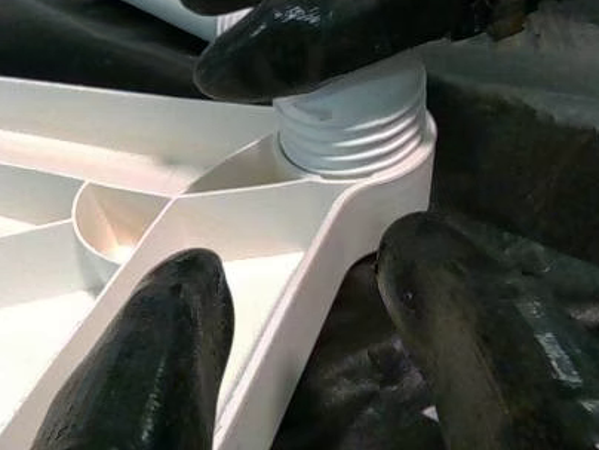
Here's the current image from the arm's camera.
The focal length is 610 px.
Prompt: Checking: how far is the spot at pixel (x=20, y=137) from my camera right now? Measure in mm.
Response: 268 millimeters

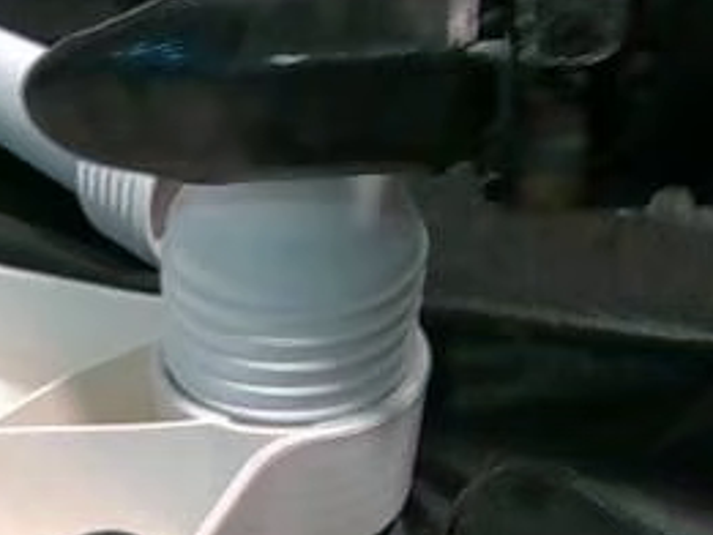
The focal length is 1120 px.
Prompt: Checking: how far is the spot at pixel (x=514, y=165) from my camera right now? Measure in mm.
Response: 158 millimeters

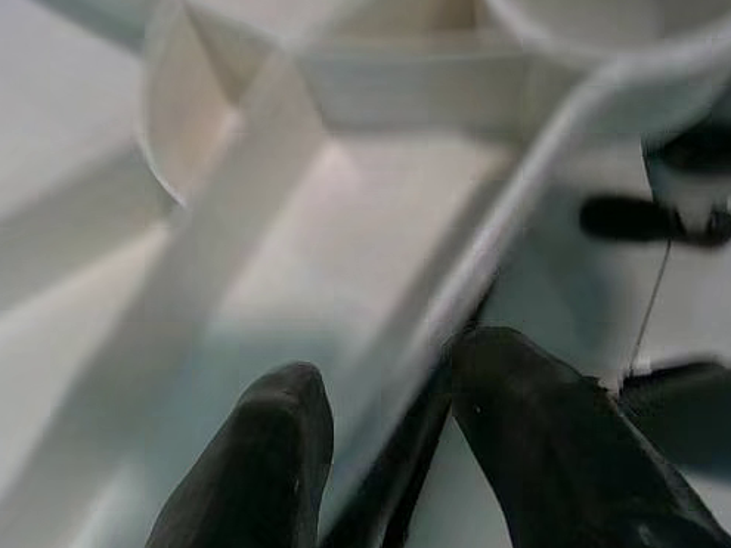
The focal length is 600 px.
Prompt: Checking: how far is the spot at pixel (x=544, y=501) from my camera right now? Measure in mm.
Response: 67 millimeters

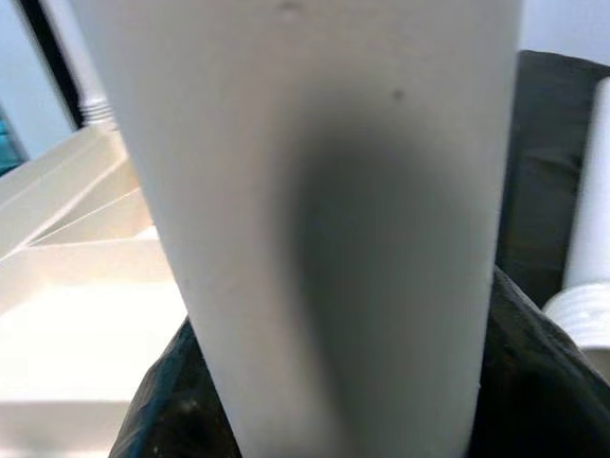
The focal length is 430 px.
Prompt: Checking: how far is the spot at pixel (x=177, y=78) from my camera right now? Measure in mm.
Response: 40 millimeters

